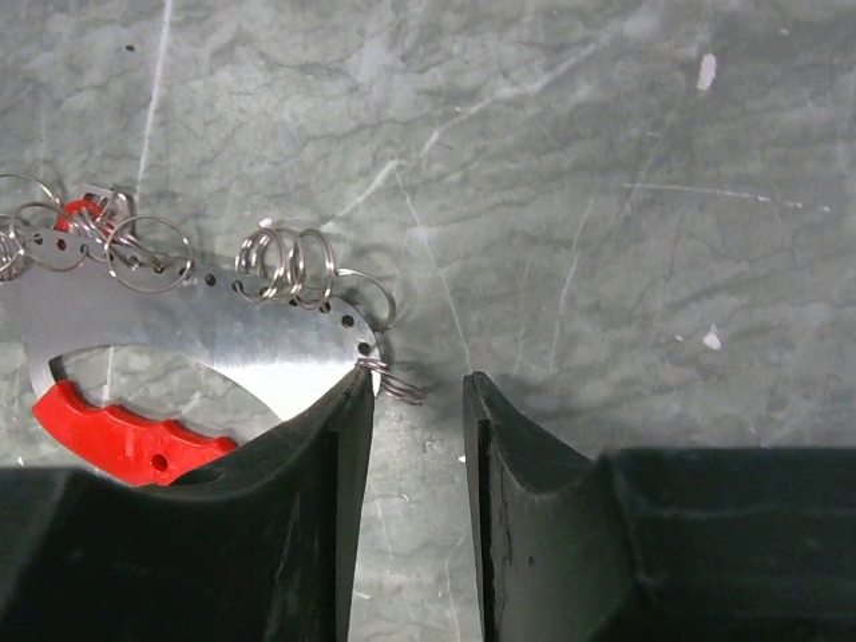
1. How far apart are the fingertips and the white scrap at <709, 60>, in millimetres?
108
